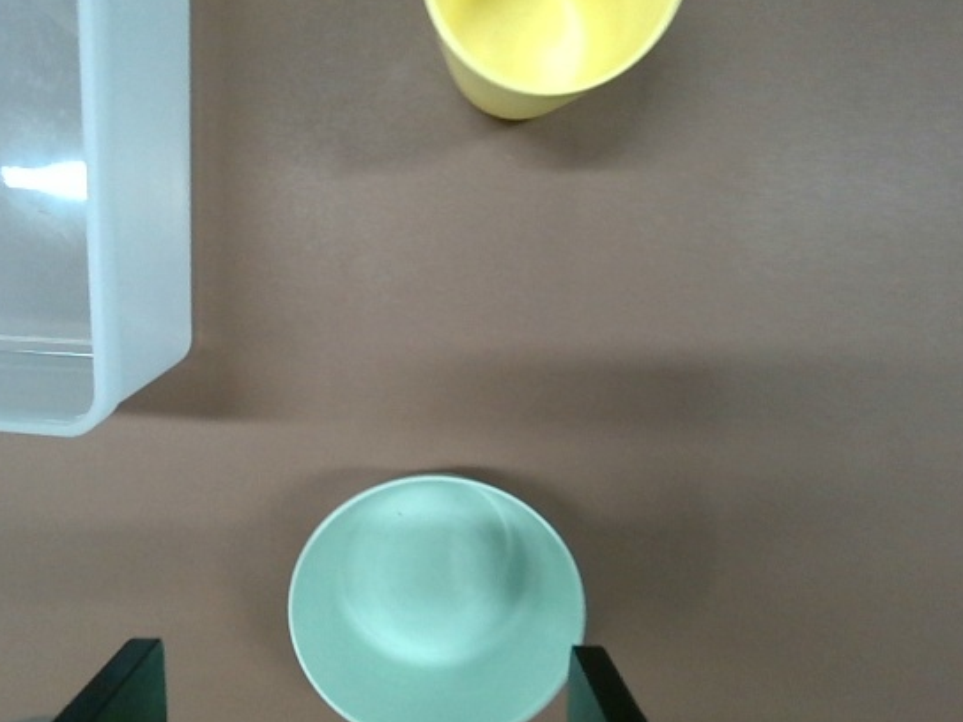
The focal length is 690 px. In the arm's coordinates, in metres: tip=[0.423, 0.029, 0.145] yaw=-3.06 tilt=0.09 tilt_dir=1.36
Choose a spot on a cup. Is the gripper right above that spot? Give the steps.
Cup: at (547, 46)
Going straight down, the gripper lands at: (396, 502)
Error right in the picture ≈ 0.065 m
Error up in the picture ≈ 0.188 m
Picture right, in the arm's axes = (cos(yaw), sin(yaw)) = (cos(-3.06), sin(-3.06)) = (-0.997, -0.082)
Picture up, in the arm's axes = (-sin(yaw), cos(yaw)) = (0.082, -0.997)
Move = error right * picture right + error up * picture up = 0.065 * (-0.997, -0.082) + 0.188 * (0.082, -0.997) = (-0.049, -0.193) m
Target = tip + move = (0.423, 0.029) + (-0.049, -0.193) = (0.374, -0.164) m
Distance to move = sqrt((-0.049)^2 + (-0.193)^2) = 0.199 m
Lined up (within 0.02 m)? 0.199 >= 0.02, so no
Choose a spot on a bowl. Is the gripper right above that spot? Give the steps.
Bowl: at (438, 611)
Going straight down, the gripper lands at: (396, 502)
Error right in the picture ≈ 0.018 m
Error up in the picture ≈ -0.056 m
Picture right, in the arm's axes = (cos(yaw), sin(yaw)) = (cos(-3.06), sin(-3.06)) = (-0.997, -0.082)
Picture up, in the arm's axes = (-sin(yaw), cos(yaw)) = (0.082, -0.997)
Move = error right * picture right + error up * picture up = 0.018 * (-0.997, -0.082) + (-0.056) * (0.082, -0.997) = (-0.023, 0.054) m
Target = tip + move = (0.423, 0.029) + (-0.023, 0.054) = (0.400, 0.083) m
Distance to move = sqrt((-0.023)^2 + 0.054^2) = 0.059 m
Lined up (within 0.02 m)? 0.059 >= 0.02, so no
